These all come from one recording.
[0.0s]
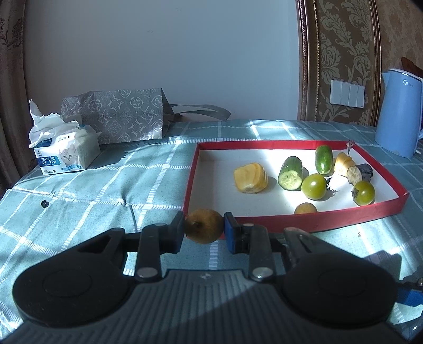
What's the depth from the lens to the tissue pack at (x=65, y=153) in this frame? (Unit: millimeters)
Approximately 313 mm.
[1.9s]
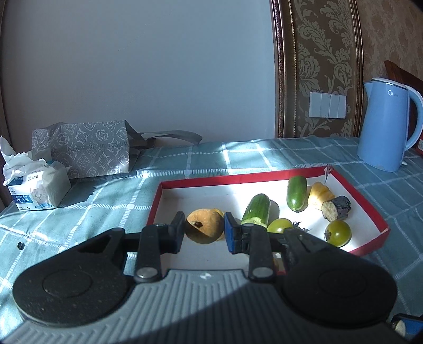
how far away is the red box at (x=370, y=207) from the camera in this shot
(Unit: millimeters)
It's about 207 mm away.
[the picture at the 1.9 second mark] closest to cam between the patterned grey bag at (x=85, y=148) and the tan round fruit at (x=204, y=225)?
The tan round fruit is nearer.
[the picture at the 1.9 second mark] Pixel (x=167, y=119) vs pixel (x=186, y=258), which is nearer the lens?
I'd say pixel (x=186, y=258).
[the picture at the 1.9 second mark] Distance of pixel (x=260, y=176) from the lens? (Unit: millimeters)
I'd say 327 mm.
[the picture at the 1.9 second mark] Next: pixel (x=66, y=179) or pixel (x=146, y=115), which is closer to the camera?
Pixel (x=66, y=179) is closer.
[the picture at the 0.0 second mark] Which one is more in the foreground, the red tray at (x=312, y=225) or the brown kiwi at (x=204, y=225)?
That's the brown kiwi.
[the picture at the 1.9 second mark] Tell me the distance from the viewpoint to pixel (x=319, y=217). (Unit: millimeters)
Around 253 mm.
